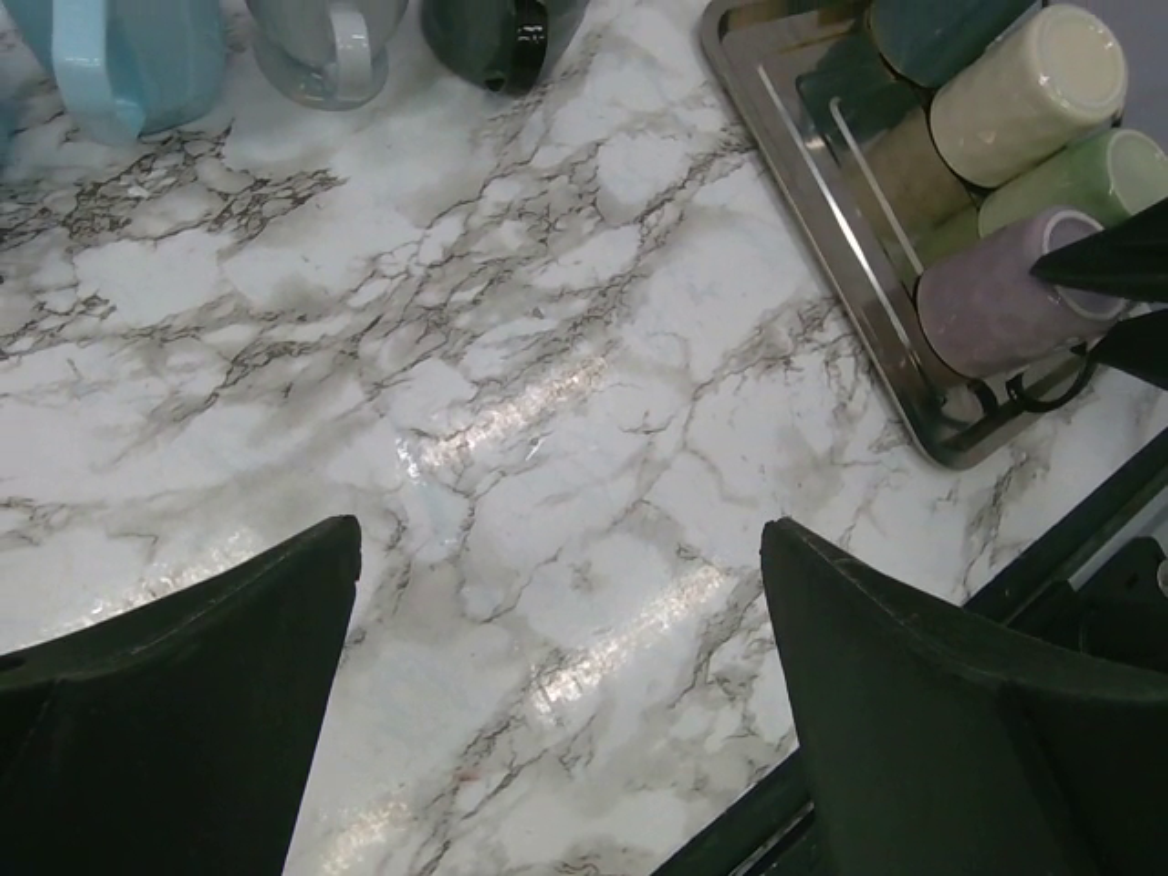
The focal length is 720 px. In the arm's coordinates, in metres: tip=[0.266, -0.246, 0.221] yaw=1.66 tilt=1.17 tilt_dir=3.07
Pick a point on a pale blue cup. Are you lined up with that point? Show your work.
Pale blue cup: at (135, 64)
Going straight down, the gripper lands at: (421, 593)
Offset right in the image ~ -0.132 m
Offset up in the image ~ 0.195 m
Image right, in the arm's axes = (cos(yaw), sin(yaw)) = (cos(1.66), sin(1.66)) = (-0.089, 0.996)
Image up, in the arm's axes = (-sin(yaw), cos(yaw)) = (-0.996, -0.089)
Move = offset right * image right + offset up * image up = -0.132 * (-0.089, 0.996) + 0.195 * (-0.996, -0.089) = (-0.182, -0.149) m
Goal = tip + move = (0.266, -0.246) + (-0.182, -0.149) = (0.084, -0.395) m
Length of the move = sqrt((-0.182)**2 + (-0.149)**2) = 0.235 m
Lined up (within 0.02 m)? 0.235 >= 0.02, so no
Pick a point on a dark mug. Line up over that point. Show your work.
Dark mug: at (500, 44)
Going straight down, the gripper lands at: (421, 593)
Offset right in the image ~ 0.015 m
Offset up in the image ~ 0.267 m
Image right, in the arm's axes = (cos(yaw), sin(yaw)) = (cos(1.66), sin(1.66)) = (-0.089, 0.996)
Image up, in the arm's axes = (-sin(yaw), cos(yaw)) = (-0.996, -0.089)
Move = offset right * image right + offset up * image up = 0.015 * (-0.089, 0.996) + 0.267 * (-0.996, -0.089) = (-0.267, -0.009) m
Goal = tip + move = (0.266, -0.246) + (-0.267, -0.009) = (-0.001, -0.255) m
Length of the move = sqrt((-0.267)**2 + (-0.009)**2) = 0.267 m
Lined up to begin with (within 0.02 m)? 0.267 >= 0.02, so no
